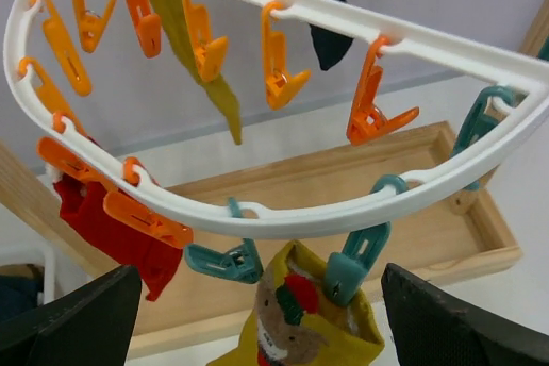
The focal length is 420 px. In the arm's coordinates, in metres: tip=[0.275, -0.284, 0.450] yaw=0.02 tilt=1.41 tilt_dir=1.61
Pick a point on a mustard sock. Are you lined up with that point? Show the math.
Mustard sock: at (165, 0)
Going straight down, the gripper lands at: (272, 335)
Offset right in the image: about -0.065 m
Offset up in the image: about 0.208 m
Image right, in the arm's axes = (cos(yaw), sin(yaw)) = (cos(0.02), sin(0.02)) = (1.000, 0.020)
Image up, in the arm's axes = (-sin(yaw), cos(yaw)) = (-0.020, 1.000)
Move = offset right * image right + offset up * image up = -0.065 * (1.000, 0.020) + 0.208 * (-0.020, 1.000) = (-0.069, 0.207) m
New position = tip + move = (0.275, -0.284) + (-0.069, 0.207) = (0.206, -0.077) m
Length of the move = sqrt((-0.069)^2 + 0.207^2) = 0.218 m
Lined up (within 0.02 m)? 0.218 >= 0.02, so no
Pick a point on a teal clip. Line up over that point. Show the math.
Teal clip: at (349, 266)
Going straight down, the gripper lands at: (272, 335)
Offset right in the image: about 0.037 m
Offset up in the image: about 0.015 m
Image right, in the arm's axes = (cos(yaw), sin(yaw)) = (cos(0.02), sin(0.02)) = (1.000, 0.020)
Image up, in the arm's axes = (-sin(yaw), cos(yaw)) = (-0.020, 1.000)
Move = offset right * image right + offset up * image up = 0.037 * (1.000, 0.020) + 0.015 * (-0.020, 1.000) = (0.037, 0.016) m
New position = tip + move = (0.275, -0.284) + (0.037, 0.016) = (0.312, -0.268) m
Length of the move = sqrt(0.037^2 + 0.016^2) = 0.040 m
Already lined up (within 0.02 m)? 0.040 >= 0.02, so no
